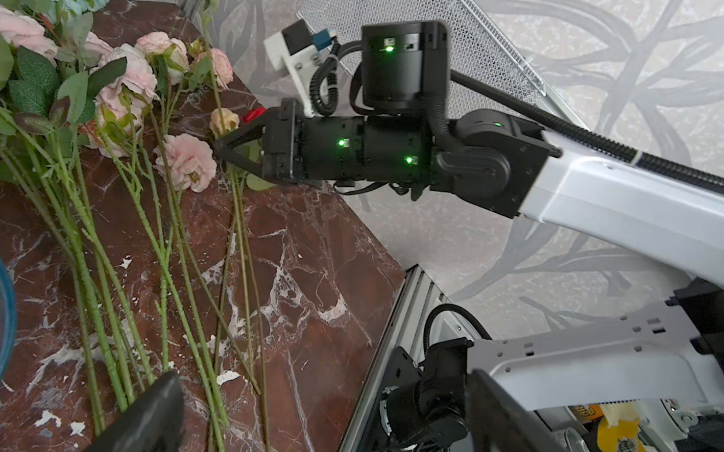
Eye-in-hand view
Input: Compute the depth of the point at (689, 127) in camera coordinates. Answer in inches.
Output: 20.8
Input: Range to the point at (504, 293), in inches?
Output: 28.6
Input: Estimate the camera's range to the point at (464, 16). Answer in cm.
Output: 52.3
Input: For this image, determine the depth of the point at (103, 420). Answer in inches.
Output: 10.9
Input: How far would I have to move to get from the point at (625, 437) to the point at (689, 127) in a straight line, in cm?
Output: 51.5
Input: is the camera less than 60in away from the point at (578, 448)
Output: yes
